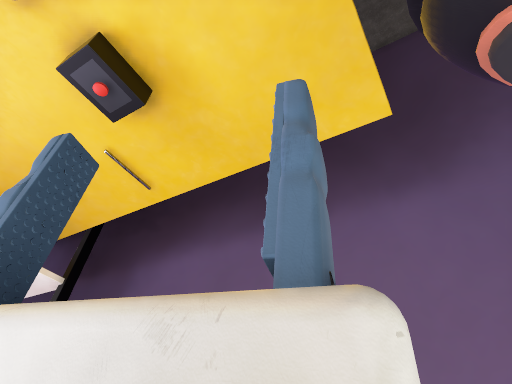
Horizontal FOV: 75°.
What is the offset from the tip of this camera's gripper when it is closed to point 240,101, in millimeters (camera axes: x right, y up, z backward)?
(-41, 143, -515)

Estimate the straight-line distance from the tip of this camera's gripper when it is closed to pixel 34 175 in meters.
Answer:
0.103

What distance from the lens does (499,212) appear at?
719 millimetres

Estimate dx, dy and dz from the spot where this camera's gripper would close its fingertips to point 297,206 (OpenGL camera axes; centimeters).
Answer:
(0.0, -3.7, 5.2)

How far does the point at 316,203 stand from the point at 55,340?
0.061m

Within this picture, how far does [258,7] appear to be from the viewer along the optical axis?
51.7cm

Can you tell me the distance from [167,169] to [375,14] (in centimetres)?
102.1

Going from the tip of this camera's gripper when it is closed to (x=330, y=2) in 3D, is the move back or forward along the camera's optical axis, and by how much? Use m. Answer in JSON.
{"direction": "forward", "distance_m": 0.370}

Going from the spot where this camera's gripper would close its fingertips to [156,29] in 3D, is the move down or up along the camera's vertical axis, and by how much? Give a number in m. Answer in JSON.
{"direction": "up", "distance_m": 0.239}

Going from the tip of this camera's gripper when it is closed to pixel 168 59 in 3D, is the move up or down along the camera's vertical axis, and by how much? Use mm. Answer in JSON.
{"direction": "up", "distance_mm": 204}

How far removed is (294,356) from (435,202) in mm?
878

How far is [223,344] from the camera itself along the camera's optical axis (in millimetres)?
53

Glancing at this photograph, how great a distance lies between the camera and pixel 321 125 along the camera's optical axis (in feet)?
2.210

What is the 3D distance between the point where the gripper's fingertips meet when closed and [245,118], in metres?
0.558

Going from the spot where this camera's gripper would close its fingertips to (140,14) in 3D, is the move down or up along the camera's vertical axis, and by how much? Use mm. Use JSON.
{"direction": "up", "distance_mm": 256}

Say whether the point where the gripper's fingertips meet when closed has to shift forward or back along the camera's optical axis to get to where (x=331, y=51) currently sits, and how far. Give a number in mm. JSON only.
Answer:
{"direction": "forward", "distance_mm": 426}

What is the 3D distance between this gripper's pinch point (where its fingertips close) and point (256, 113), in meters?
0.547

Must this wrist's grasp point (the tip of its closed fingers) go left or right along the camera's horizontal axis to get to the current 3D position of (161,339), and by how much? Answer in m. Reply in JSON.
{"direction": "left", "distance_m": 0.026}

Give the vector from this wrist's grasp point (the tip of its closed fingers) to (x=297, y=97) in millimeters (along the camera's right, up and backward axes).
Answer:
(4, -1, 19)

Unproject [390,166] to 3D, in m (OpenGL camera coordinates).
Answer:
(0.387, 0.073, -0.953)
